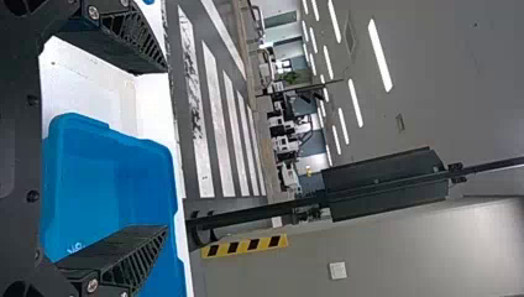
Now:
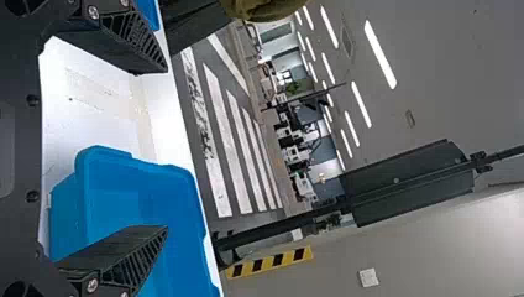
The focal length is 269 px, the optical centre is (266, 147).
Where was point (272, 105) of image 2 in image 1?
[268, 93]
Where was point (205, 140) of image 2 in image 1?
[196, 119]
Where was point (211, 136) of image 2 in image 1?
[202, 116]
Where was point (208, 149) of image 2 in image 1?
[197, 128]
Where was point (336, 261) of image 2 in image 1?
[309, 252]
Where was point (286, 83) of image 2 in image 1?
[284, 72]
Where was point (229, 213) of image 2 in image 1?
[211, 194]
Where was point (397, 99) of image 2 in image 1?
[391, 101]
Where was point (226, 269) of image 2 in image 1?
[202, 248]
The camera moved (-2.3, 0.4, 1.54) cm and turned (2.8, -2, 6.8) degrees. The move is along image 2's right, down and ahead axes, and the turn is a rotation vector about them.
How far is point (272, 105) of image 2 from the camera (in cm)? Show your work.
Same point in image 1: (268, 93)
Lens distortion: small
With the camera's turn undone = (268, 93) rotated by (-2.8, 2, -6.8) degrees = (272, 106)
Parallax in y = 106 − 105 = 1 px, too small to triangulate
Estimated depth ≈ 739.5 cm
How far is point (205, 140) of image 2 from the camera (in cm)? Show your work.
Same point in image 1: (196, 119)
Lens distortion: small
With the camera's turn undone = (196, 119) rotated by (-2.8, 2, -6.8) degrees = (204, 140)
Parallax in x = 204 − 205 = -1 px, too small to triangulate
Estimated depth ≈ 297.3 cm
